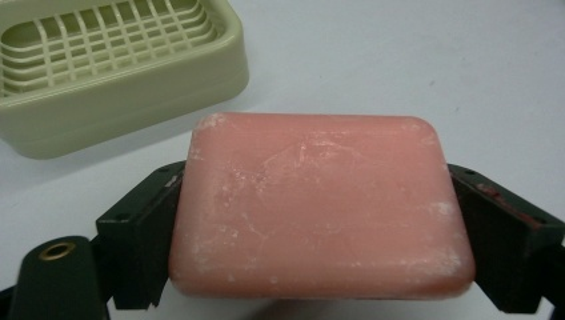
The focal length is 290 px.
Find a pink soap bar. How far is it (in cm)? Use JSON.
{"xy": [319, 215], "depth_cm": 7.1}
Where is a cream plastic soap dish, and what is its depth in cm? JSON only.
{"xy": [124, 39], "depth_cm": 15.7}
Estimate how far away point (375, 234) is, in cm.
6.9
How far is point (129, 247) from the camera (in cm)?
6.2
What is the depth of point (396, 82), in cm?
17.5
